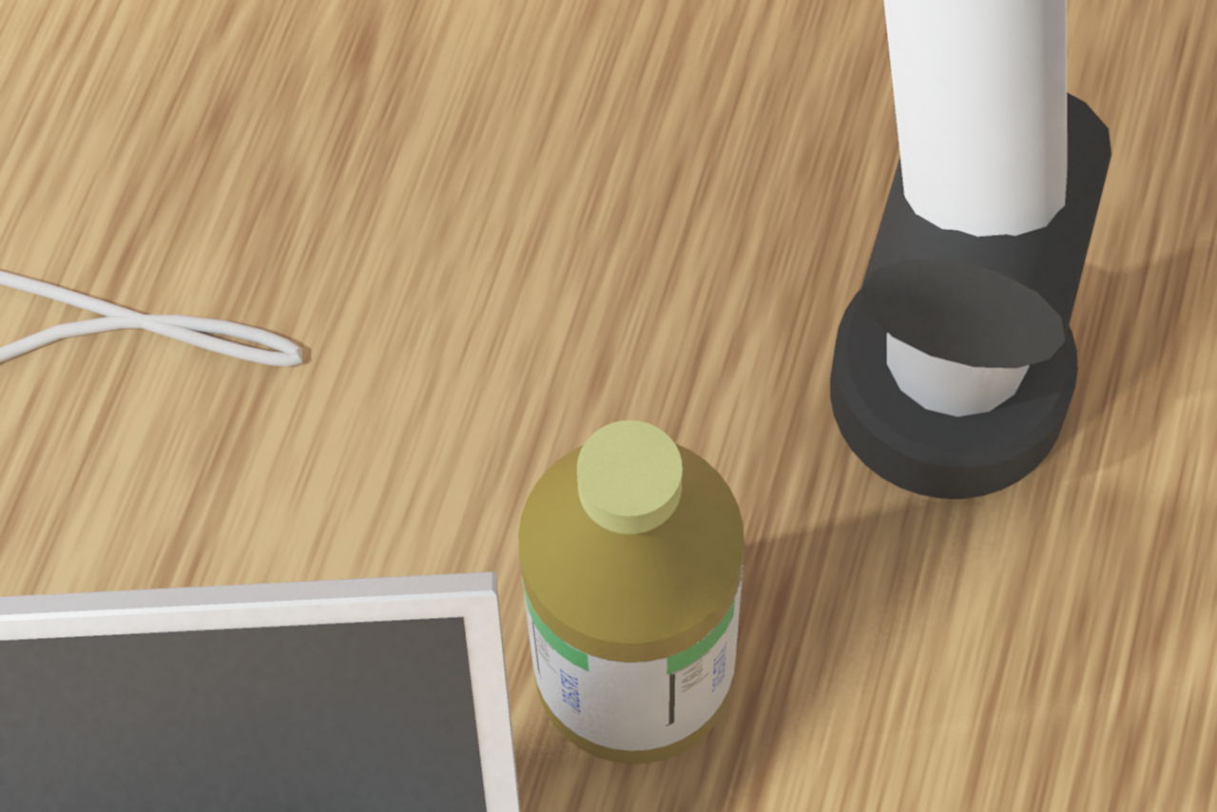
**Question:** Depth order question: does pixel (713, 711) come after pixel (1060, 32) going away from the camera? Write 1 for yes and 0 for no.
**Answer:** 1

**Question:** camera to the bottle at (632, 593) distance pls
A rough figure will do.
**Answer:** 74 cm

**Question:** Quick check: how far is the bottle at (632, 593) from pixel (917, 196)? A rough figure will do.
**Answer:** 15 cm

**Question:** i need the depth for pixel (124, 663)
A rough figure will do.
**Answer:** 66 cm

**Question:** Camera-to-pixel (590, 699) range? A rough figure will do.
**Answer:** 80 cm

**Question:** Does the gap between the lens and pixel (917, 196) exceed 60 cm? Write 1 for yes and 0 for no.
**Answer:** 1

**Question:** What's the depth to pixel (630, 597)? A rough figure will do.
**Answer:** 74 cm

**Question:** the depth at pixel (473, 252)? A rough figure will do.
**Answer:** 94 cm

